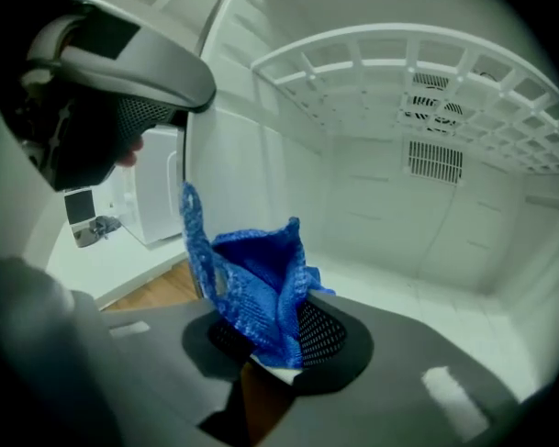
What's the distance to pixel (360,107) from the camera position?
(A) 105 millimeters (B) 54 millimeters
(A)
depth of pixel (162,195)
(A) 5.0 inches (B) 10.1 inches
(B)
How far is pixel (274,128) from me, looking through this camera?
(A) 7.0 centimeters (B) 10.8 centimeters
(B)
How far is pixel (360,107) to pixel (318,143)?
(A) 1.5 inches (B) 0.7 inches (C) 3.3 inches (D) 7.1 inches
(C)
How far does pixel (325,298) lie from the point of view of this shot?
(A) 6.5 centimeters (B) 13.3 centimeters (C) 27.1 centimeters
(A)
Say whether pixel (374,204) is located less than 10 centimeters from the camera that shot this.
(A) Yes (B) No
(B)
